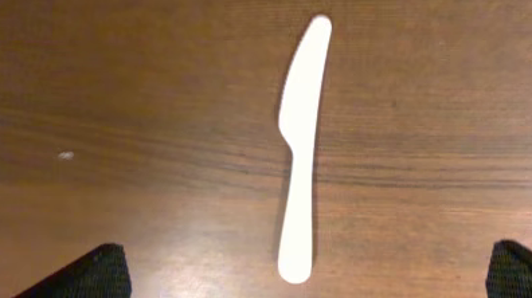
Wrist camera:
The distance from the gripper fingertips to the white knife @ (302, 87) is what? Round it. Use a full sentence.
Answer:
From the end effector fingertips to the white knife @ (302, 87) it is 17cm.
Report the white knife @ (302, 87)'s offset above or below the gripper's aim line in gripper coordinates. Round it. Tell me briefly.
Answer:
Go 3cm down.
